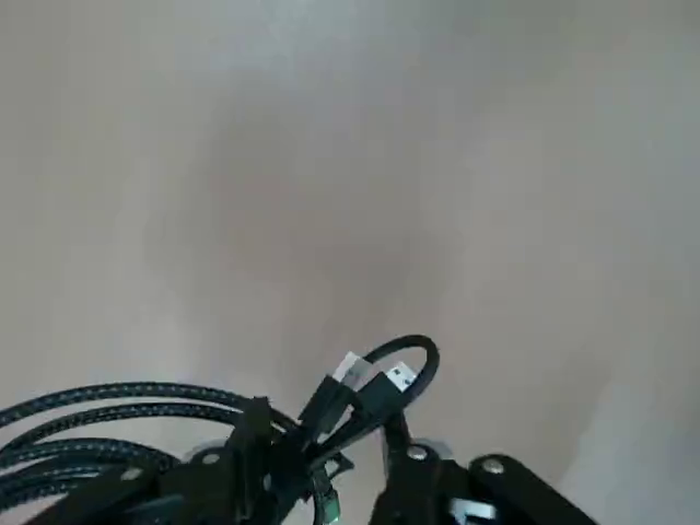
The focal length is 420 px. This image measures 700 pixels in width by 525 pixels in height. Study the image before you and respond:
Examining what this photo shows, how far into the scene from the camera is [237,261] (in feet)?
1.188

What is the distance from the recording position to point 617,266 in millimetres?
378

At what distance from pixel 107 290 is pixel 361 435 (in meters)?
0.312

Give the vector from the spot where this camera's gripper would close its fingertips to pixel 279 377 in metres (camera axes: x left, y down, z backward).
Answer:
(0.058, 0.050, -0.235)

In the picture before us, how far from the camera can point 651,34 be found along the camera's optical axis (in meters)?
0.331

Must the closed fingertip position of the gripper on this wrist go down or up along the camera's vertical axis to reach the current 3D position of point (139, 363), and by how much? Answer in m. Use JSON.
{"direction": "down", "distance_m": 0.035}

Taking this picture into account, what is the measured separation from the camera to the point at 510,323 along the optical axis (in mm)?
387

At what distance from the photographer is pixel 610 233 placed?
37.0cm

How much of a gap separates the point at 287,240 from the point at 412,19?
0.199 m

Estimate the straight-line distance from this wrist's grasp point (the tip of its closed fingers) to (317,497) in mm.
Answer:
28

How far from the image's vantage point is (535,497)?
88mm

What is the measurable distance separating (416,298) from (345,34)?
222 mm

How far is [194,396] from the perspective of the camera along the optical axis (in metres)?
0.191

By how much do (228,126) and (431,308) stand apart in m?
0.231

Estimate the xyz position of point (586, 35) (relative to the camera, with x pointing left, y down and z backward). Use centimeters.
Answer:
(-18.5, -18.0, -32.9)

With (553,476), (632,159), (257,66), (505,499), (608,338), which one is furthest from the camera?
(553,476)

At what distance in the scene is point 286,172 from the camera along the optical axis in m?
0.345

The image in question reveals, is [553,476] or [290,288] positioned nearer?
[290,288]

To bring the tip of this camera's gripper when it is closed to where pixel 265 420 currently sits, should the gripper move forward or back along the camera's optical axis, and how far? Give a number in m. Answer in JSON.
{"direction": "back", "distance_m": 0.018}

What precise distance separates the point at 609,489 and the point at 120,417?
0.478m

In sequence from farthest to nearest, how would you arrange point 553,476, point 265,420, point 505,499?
point 553,476
point 265,420
point 505,499

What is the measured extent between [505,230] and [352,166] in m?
0.143

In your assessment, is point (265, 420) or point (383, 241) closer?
point (265, 420)

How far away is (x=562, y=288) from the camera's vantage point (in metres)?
0.381

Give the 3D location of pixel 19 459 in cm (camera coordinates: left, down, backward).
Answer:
(12.2, 7.2, -15.4)

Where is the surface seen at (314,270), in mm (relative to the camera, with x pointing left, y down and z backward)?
(32, 5, -367)

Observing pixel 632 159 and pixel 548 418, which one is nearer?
pixel 632 159
